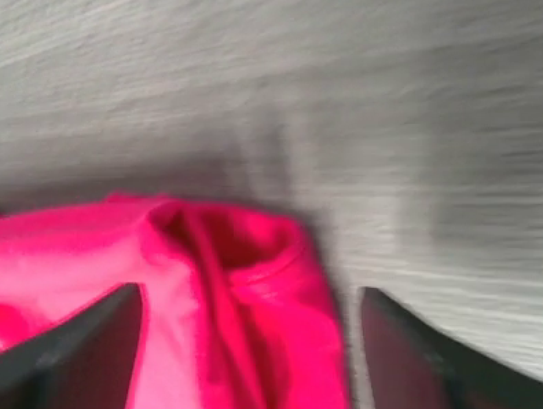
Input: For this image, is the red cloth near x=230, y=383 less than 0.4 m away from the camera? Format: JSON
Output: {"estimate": true}
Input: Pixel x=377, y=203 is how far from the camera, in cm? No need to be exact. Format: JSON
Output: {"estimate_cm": 16}
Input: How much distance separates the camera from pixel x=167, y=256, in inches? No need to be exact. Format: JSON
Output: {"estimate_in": 7}
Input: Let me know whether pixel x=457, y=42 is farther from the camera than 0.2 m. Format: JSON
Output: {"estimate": false}
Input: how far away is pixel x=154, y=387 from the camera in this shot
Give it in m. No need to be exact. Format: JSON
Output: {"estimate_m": 0.20}
